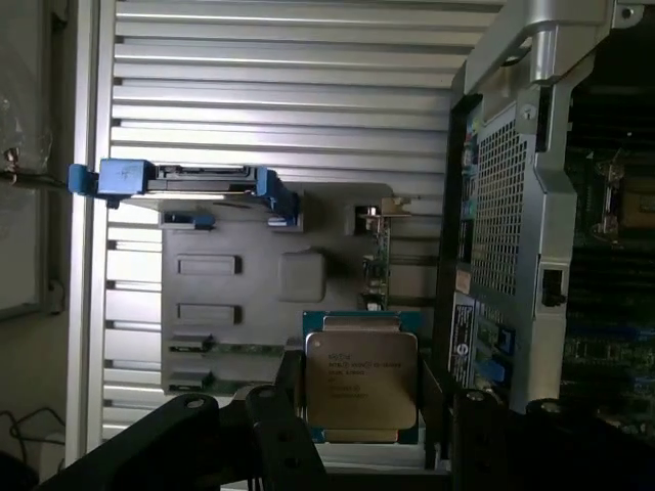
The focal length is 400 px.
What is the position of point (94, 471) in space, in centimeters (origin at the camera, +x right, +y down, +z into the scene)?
(-4.2, 4.0, 7.1)

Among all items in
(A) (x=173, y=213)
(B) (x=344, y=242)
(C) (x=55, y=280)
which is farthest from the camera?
(C) (x=55, y=280)

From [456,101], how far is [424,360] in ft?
0.900

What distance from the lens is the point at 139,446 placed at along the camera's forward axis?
7.9 cm

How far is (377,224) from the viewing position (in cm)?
31.5

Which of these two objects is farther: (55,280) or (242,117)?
(55,280)

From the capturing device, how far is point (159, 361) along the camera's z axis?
0.396 metres

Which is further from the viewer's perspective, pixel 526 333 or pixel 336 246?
pixel 336 246

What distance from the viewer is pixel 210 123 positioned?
38.8 centimetres

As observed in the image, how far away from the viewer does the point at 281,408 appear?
0.310 feet

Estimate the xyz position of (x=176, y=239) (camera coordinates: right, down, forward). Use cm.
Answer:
(-14.4, -1.0, 38.5)

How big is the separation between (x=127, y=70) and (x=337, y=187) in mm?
236

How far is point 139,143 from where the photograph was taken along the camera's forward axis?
15.45 inches

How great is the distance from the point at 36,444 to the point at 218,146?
56.15 inches

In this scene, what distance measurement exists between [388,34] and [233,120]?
167mm

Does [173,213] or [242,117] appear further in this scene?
[242,117]

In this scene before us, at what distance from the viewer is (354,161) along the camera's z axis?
1.256 ft

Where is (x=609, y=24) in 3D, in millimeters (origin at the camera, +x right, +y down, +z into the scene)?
(147, -118, 207)

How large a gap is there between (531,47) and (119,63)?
1.195 feet

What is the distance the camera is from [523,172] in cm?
23.5

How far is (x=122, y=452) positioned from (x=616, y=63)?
37.8cm

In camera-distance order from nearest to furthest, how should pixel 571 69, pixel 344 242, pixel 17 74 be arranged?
pixel 571 69 < pixel 344 242 < pixel 17 74

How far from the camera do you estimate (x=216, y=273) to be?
376 mm
